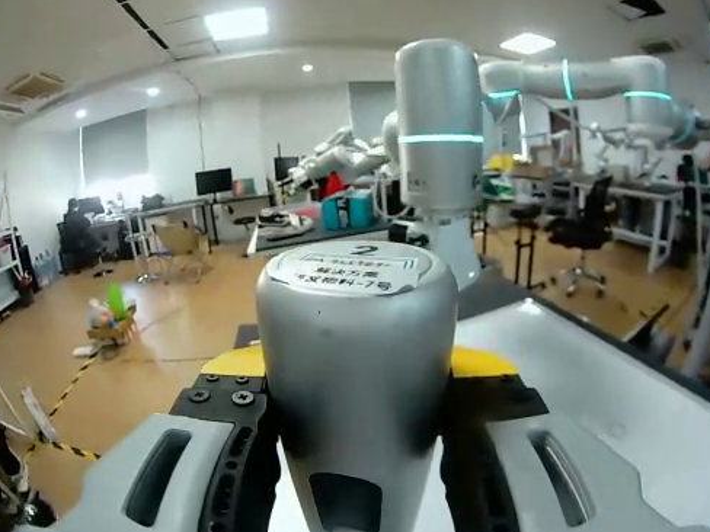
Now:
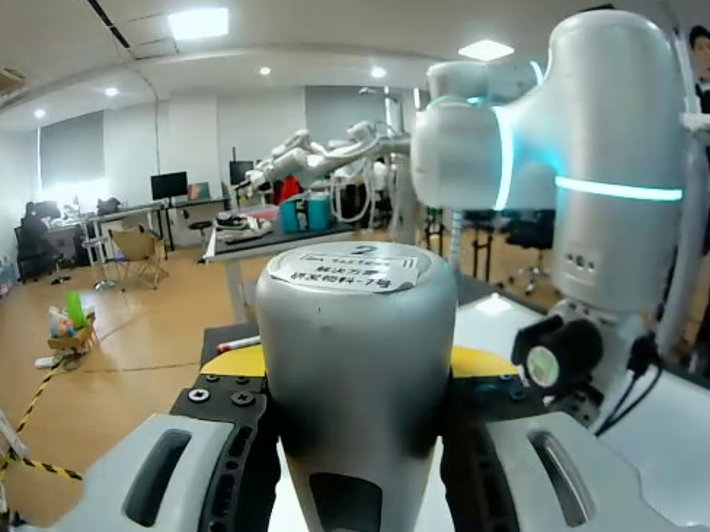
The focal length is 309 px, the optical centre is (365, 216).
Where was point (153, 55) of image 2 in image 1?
[193, 56]
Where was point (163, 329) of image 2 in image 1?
[204, 321]
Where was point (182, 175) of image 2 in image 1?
[227, 171]
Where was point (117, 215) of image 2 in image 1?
[161, 211]
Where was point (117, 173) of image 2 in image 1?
[161, 170]
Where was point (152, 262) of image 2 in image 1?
[195, 256]
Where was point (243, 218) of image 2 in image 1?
[285, 215]
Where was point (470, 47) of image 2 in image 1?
[512, 40]
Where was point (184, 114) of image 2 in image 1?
[227, 112]
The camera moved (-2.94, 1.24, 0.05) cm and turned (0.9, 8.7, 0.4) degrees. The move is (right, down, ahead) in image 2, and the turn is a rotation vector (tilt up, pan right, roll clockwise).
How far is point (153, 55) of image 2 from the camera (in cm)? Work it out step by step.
Match in image 1: (193, 56)
Lens distortion: too large to triangulate
Estimated depth ≈ 261.9 cm
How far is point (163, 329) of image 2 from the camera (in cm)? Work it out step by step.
Match in image 1: (204, 321)
Lens distortion: too large to triangulate
Estimated depth ≈ 191.3 cm
